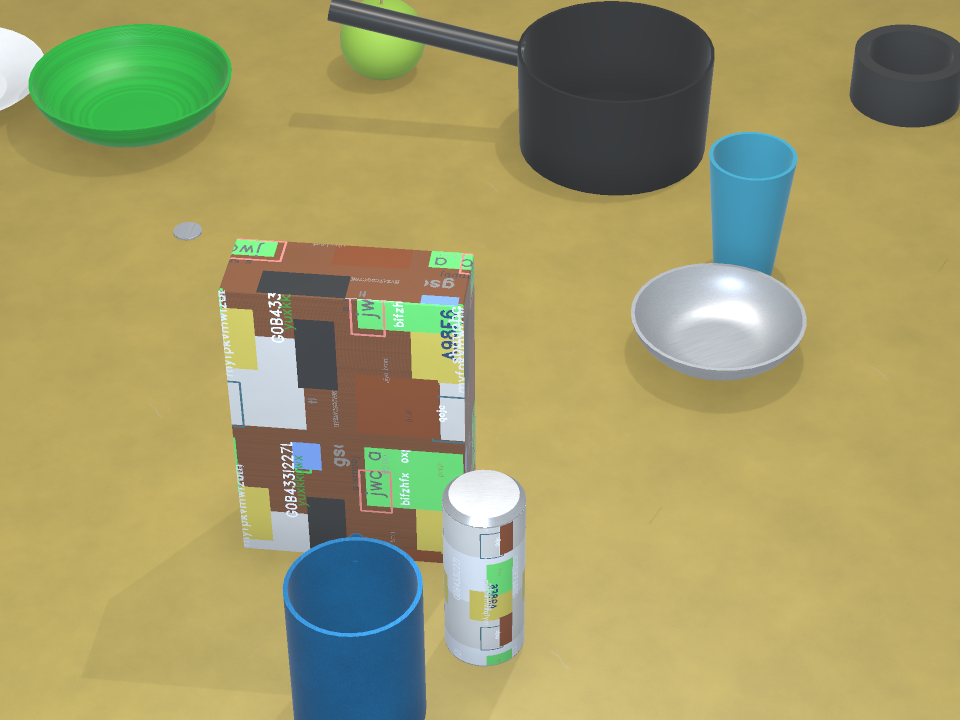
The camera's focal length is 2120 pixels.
**Question:** depth of the cup at <749, 197>
A. 2.1 ft B. 5.5 ft C. 3.4 ft D. 8.9 ft
**Answer:** B.

**Question:** Along the viewing direction, how far away is the surface at <745, 338>?
A. 5.5 ft B. 1.7 ft C. 9.7 ft D. 3.1 ft
**Answer:** A.

**Question:** Tell me how far into the scene the box at <348, 390> sits, measured from the camera.
A. 11.0 ft B. 17.1 ft C. 4.6 ft D. 7.1 ft
**Answer:** C.

**Question:** Is it the case that the bowl at <718, 320> lies farther from the camera than the surface at <257, 429>?
A. No B. Yes
**Answer:** B.

**Question:** camera to the surface at <328, 677> distance pls
A. 6.5 ft B. 4.3 ft
**Answer:** B.

**Question:** How far off is the surface at <753, 138> from whoever took this picture?
A. 24.7 ft B. 5.6 ft C. 15.1 ft D. 9.2 ft
**Answer:** B.

